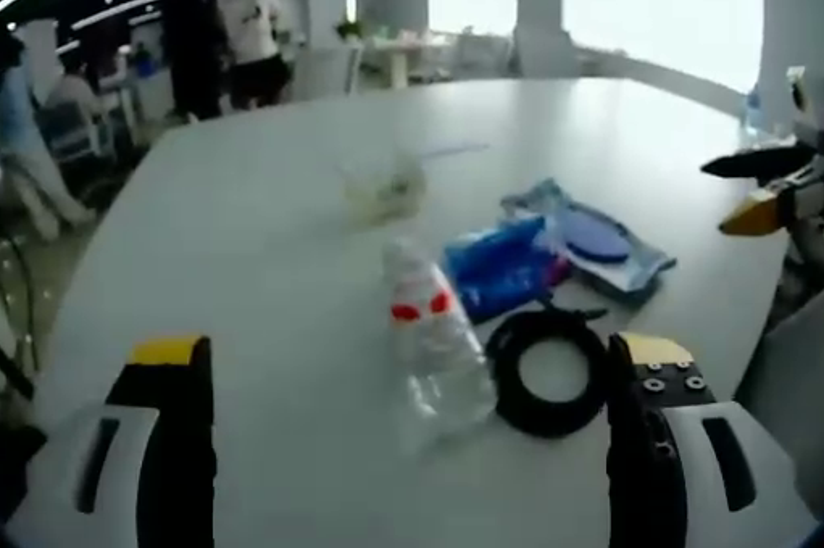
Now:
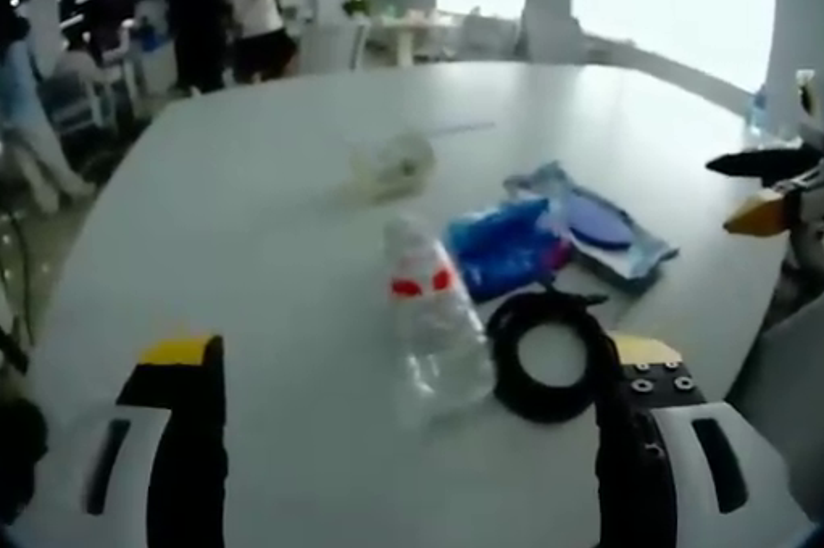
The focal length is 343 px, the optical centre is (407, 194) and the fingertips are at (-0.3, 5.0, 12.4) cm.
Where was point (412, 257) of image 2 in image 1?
[410, 281]
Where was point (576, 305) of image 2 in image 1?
[575, 320]
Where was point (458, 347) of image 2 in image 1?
[458, 368]
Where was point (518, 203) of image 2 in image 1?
[515, 223]
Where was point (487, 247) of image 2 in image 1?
[485, 268]
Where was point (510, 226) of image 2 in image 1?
[507, 246]
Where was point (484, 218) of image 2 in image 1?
[481, 239]
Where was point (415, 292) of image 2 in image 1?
[413, 316]
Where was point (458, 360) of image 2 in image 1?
[459, 380]
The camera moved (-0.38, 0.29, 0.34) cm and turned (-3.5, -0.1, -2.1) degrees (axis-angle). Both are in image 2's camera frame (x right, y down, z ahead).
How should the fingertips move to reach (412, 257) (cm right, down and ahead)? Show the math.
In image 1: (410, 281)
Lens distortion: small
Without the rotation = (410, 281) rotated by (3.5, 0.1, 2.1) degrees = (408, 259)
Shift in x = 408 − 412 = -4 px, too small to triangulate
Depth by eye ≈ 24.7 cm
Right of the camera = (x − centre x) × depth / focal length = (412 − 407) × 24.7 / 343 = 0.4 cm
Down from the camera = (y − centre y) × depth / focal length = (257 − 194) × 24.7 / 343 = 4.5 cm
Offset = (right, down, depth) − fingertips = (0.4, 4.5, 24.7) − (-0.3, 5.0, 12.4) = (0.7, -0.5, 12.3) cm
Would closing now pinch that exact spot? no
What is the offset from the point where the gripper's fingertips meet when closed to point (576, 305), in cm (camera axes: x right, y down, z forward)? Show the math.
In image 1: (575, 320)
Lens distortion: too large to triangulate
Depth by eye ≈ 24.9 cm
Right of the camera ≈ 14.0 cm
Down from the camera ≈ 9.2 cm
Offset = (right, down, depth) − fingertips = (14.0, 9.2, 24.9) − (-0.3, 5.0, 12.4) = (14.3, 4.2, 12.5) cm
Would closing now pinch that exact spot? no
